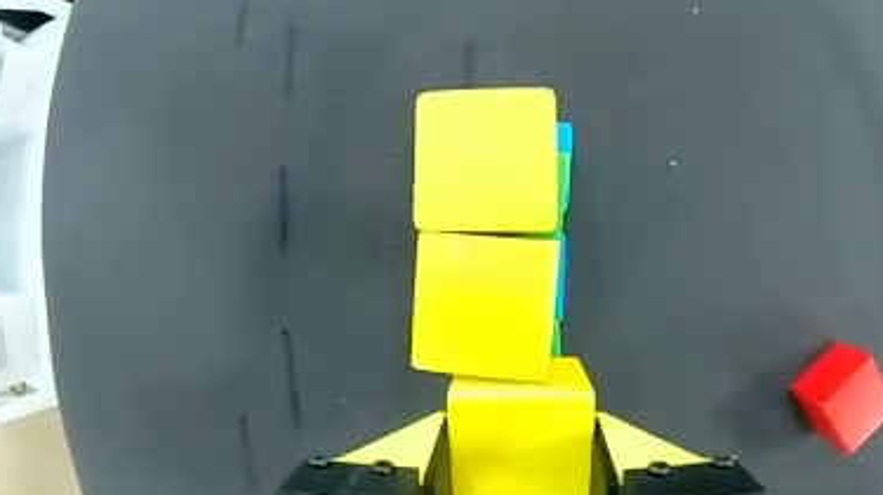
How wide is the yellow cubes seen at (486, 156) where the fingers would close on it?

3 centimetres.

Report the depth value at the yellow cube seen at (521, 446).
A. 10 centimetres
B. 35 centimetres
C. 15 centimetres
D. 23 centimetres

A.

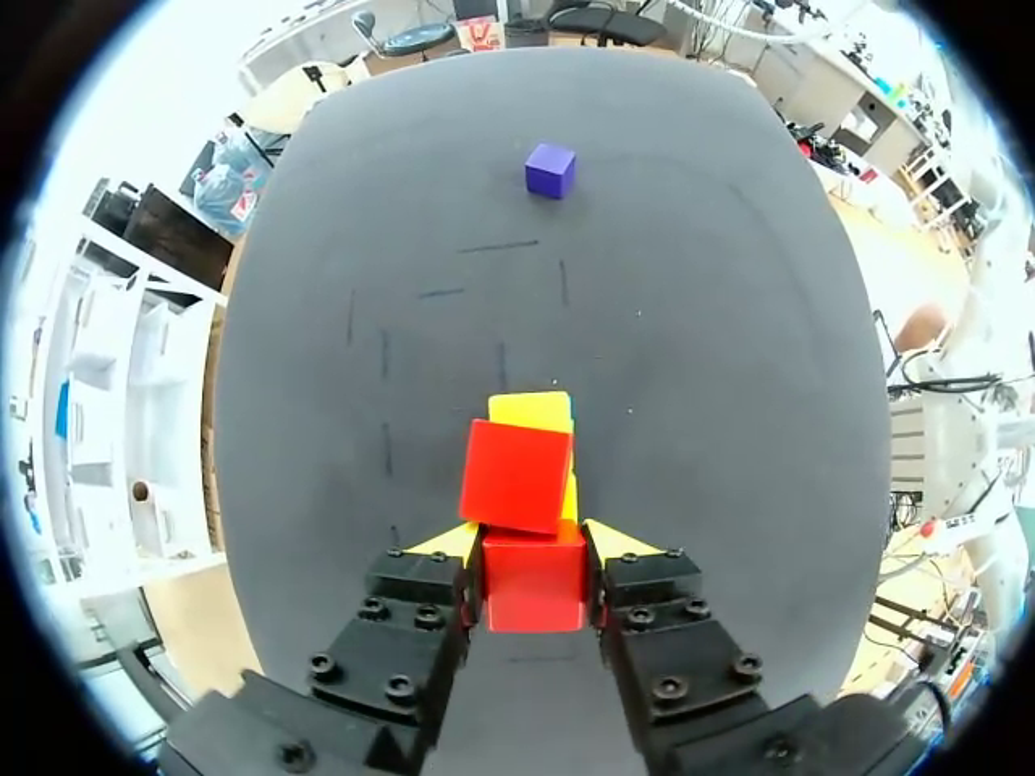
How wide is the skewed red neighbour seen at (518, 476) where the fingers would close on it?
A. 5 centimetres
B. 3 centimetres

B.

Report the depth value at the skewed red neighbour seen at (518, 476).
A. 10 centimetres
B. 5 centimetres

A.

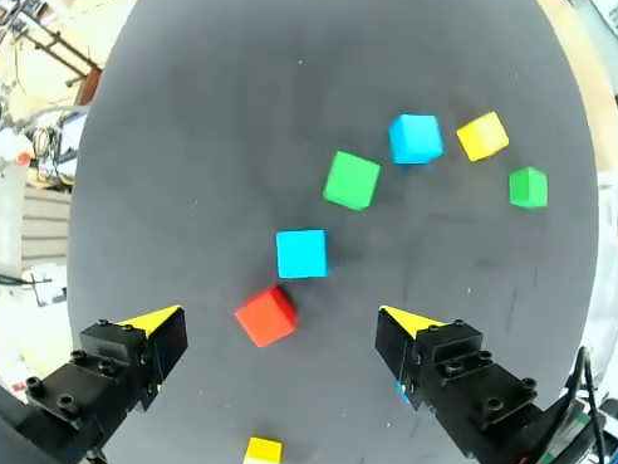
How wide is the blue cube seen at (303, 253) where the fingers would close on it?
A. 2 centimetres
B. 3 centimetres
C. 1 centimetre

B.

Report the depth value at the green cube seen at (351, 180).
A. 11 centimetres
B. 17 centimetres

B.

